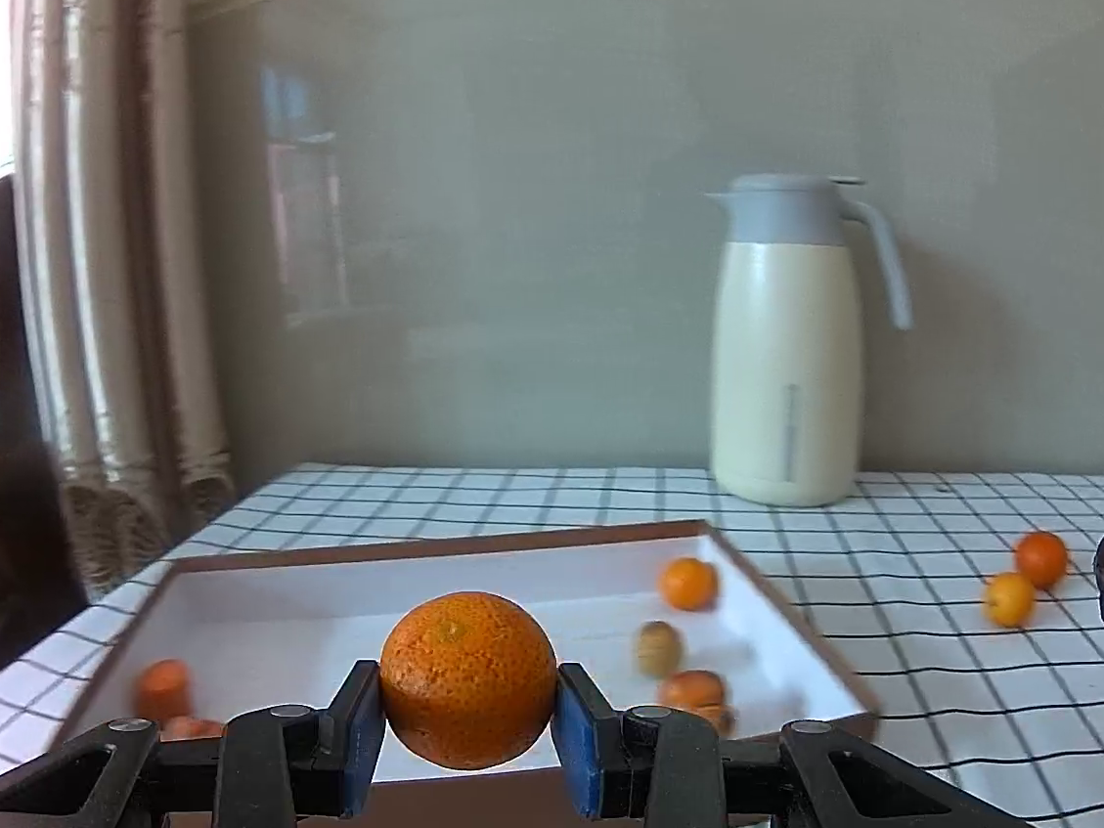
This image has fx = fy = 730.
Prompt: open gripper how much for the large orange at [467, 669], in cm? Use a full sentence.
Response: To grasp the large orange at [467, 669], the gripper must open about 3.4 cm.

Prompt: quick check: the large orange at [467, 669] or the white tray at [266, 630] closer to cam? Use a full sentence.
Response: Out of the large orange at [467, 669] and the white tray at [266, 630], closest to the camera is the large orange.

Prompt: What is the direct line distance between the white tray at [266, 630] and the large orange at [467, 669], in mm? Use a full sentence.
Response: From the white tray at [266, 630] to the large orange at [467, 669] it is 326 mm.

